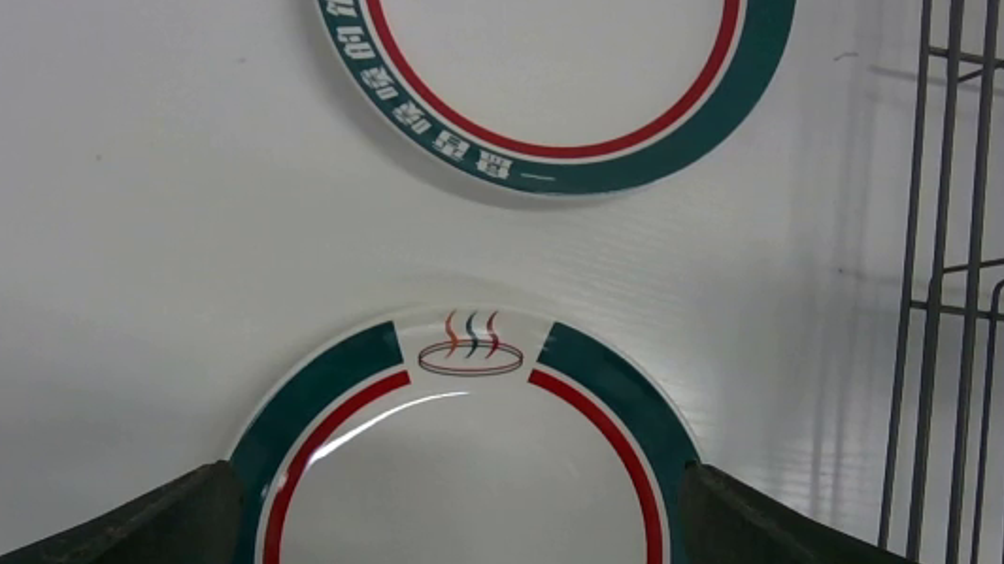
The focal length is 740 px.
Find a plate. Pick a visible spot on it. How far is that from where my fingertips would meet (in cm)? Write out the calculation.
Where the fingertips would meet: pixel (454, 481), depth ≈ 14.9 cm
Plate: pixel (546, 63), depth ≈ 30.3 cm
Ahead = object depth - fingertip depth = 30.3 - 14.9 = 15.4 cm
Right of the fingertips ≈ 3.1 cm
Down from the fingertips ≈ -15.3 cm
Total distance = √(ahead² + right² + down²) = √(15.4² + 3.1² + (-15.3)²) = 21.9 cm
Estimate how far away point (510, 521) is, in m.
0.296
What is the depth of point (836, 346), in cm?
31.8
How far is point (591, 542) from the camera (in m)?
0.300
